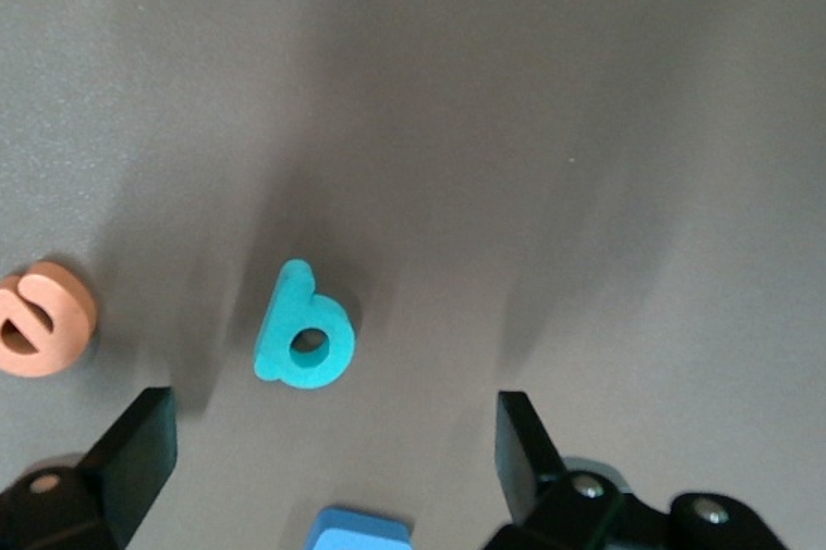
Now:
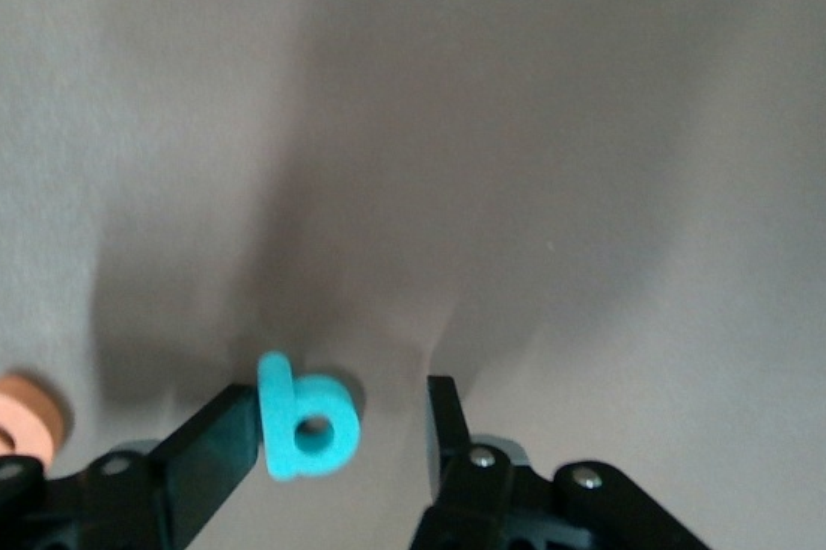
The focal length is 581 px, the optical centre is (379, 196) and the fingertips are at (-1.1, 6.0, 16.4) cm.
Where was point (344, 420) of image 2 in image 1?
[341, 338]
